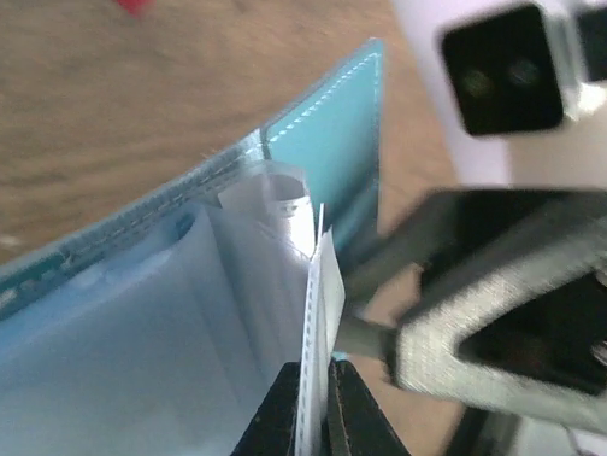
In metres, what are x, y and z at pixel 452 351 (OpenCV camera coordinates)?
(0.033, 0.028, 0.106)

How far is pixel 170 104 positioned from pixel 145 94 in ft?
0.05

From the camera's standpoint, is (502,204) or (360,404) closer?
(360,404)

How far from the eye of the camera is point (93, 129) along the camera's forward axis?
23.8 cm

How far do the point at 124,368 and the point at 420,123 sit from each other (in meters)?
0.41

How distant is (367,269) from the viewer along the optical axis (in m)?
0.15

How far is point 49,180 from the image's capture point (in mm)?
218

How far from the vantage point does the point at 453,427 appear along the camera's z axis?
43.8 cm

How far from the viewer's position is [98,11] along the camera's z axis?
0.25 meters

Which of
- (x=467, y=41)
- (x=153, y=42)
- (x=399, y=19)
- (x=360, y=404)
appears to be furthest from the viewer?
(x=399, y=19)

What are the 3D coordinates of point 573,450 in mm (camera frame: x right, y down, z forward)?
(378, 311, 650)

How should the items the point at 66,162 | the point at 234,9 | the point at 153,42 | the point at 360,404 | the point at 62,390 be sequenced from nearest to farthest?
the point at 360,404 < the point at 62,390 < the point at 66,162 < the point at 153,42 < the point at 234,9

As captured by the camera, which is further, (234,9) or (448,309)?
(234,9)

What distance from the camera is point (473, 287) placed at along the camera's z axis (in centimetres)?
10.7

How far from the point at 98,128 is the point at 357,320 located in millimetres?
174

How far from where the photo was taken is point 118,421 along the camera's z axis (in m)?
0.21

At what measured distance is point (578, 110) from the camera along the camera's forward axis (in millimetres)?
145

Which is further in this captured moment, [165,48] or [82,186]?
[165,48]

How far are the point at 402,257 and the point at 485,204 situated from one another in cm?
3.8

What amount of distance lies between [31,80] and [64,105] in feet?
0.06

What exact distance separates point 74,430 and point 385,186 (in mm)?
318

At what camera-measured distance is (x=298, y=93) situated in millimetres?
367

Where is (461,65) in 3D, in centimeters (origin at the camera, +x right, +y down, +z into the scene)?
(5.6, -5.7, 16.2)
